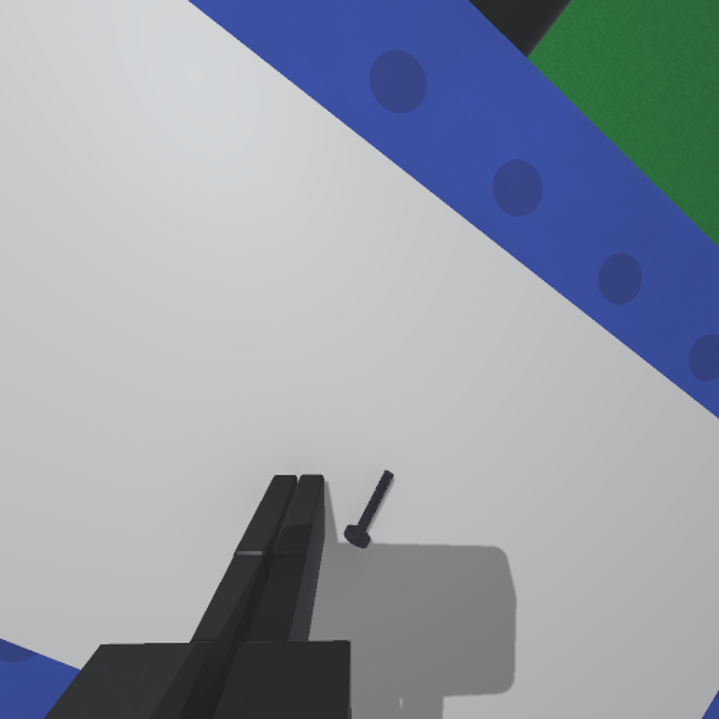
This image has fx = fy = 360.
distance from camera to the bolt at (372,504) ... 4.8 inches.
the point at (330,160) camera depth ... 4.8 inches.
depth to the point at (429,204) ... 5.0 inches.
